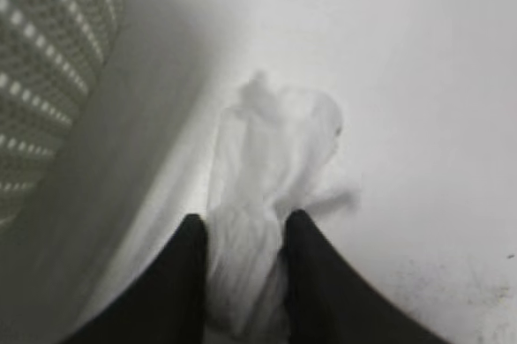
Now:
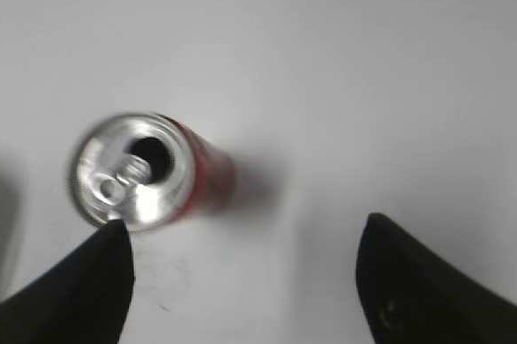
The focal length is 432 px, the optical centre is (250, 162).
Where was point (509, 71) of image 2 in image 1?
out of view
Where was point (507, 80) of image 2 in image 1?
out of view
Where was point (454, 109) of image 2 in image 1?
out of view
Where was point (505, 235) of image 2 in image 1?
out of view
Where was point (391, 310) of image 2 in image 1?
on the gripper
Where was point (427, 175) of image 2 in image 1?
out of view
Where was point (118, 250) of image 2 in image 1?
on the gripper
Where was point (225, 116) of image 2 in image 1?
out of view
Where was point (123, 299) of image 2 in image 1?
on the gripper
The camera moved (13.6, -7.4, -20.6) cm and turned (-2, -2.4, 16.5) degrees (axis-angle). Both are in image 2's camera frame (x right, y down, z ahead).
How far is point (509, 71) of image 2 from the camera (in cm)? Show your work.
Same point in image 1: out of view, so can't triangulate
Estimated depth ≈ 30.3 cm
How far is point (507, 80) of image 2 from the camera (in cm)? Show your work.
Same point in image 1: out of view, so can't triangulate
Estimated depth ≈ 30.2 cm
